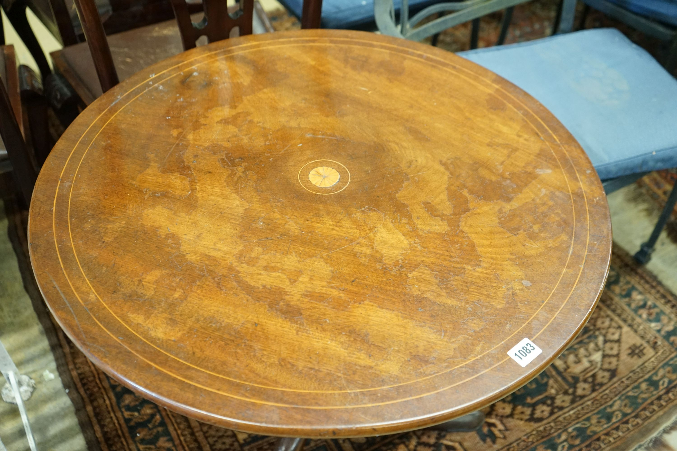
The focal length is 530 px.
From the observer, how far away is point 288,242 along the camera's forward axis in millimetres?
809

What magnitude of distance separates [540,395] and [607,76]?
82cm

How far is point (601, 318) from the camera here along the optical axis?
1.45 meters

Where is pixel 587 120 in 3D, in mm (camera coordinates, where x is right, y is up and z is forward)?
(584, 245, 1251)

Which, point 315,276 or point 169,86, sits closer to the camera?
point 315,276

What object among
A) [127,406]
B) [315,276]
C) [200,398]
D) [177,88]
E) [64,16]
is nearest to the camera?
[200,398]

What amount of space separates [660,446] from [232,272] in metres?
1.10

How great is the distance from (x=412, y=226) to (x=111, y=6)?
1235mm

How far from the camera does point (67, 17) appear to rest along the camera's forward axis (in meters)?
1.49

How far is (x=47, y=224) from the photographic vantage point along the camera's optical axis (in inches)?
31.5

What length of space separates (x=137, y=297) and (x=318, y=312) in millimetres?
250

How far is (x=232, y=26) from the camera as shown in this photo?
124cm

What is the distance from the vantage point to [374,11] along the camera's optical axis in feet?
4.52

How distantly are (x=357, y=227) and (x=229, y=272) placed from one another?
0.21 m

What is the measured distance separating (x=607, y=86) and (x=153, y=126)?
1.08m

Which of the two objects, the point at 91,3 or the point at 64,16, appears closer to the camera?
the point at 91,3

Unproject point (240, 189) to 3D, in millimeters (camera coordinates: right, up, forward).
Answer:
(-161, 60, 877)

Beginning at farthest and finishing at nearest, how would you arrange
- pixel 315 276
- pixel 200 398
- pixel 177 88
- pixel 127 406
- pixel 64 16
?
pixel 64 16 → pixel 127 406 → pixel 177 88 → pixel 315 276 → pixel 200 398

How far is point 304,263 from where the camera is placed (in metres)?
0.78

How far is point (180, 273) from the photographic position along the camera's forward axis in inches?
30.0

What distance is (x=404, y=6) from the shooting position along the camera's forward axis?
1362 mm

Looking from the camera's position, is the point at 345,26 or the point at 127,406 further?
the point at 345,26

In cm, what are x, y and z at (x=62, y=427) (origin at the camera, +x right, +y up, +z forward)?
(-62, -45, 119)
